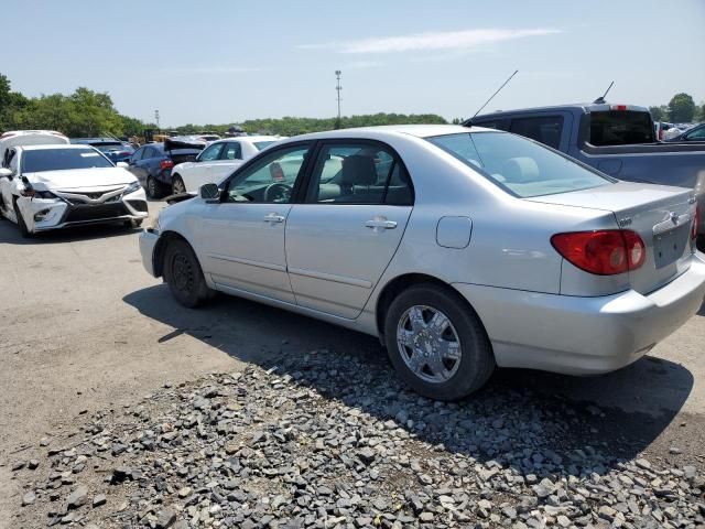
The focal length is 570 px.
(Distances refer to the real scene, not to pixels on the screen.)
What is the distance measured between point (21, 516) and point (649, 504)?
2.91 metres

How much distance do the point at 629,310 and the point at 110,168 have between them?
9873mm

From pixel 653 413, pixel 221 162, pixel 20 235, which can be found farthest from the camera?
pixel 221 162

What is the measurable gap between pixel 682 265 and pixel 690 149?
3211 mm

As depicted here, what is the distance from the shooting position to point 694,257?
3682 mm

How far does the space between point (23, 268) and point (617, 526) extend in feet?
25.8

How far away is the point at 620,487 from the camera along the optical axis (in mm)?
2664

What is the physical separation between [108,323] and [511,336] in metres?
3.91

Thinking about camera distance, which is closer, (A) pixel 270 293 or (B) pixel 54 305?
(A) pixel 270 293

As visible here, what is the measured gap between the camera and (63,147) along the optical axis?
10.8 m

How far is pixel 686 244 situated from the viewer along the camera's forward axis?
3564 mm

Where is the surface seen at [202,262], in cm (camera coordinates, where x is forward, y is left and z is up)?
(532, 140, 2)

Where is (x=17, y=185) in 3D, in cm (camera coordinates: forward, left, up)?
(982, 578, 136)

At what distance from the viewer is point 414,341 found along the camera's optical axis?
11.7 ft

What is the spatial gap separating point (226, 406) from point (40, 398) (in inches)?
54.7

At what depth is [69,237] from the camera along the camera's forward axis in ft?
32.8

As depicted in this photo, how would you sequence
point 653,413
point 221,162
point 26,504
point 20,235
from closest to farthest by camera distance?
point 26,504
point 653,413
point 20,235
point 221,162

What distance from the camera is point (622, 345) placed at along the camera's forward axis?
2873 millimetres

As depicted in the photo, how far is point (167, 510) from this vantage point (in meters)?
2.64

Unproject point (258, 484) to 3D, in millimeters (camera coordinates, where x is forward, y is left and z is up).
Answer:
(2822, 467, -1089)

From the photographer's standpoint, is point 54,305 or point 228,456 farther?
point 54,305

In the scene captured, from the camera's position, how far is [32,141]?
49.5 ft

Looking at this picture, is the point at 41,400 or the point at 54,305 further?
the point at 54,305
